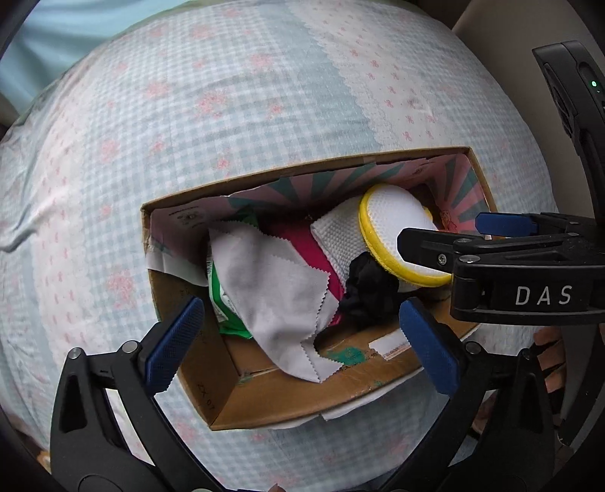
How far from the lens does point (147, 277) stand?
21.8 cm

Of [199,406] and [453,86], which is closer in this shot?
[199,406]

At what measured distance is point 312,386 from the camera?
6.06 inches

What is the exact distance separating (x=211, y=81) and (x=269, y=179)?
23.8cm

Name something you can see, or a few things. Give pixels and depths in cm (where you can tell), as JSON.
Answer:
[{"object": "cardboard box", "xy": [211, 379], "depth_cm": 14.9}, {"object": "green packet", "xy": [222, 303], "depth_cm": 17.4}, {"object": "yellow-rimmed white mesh pouch", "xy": [393, 216]}, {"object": "grey cloth", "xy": [279, 299], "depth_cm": 18.3}, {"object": "magenta fabric", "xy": [303, 242], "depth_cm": 20.4}]

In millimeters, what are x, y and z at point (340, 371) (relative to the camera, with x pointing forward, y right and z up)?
(164, 31, -114)

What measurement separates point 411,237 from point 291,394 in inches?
5.66

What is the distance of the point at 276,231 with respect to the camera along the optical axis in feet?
0.672

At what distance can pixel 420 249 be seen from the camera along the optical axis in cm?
10.2

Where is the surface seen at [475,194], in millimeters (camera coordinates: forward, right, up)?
(202, 189, 41)

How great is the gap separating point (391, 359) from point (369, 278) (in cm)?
7.1

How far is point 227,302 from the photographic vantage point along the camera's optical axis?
17.1cm

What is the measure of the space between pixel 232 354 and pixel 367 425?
0.197 metres

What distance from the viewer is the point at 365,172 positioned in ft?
0.617

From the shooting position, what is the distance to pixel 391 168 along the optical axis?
0.634 ft

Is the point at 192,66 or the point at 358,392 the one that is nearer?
the point at 358,392

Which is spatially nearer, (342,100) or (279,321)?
(279,321)

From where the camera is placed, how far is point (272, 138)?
10.49 inches
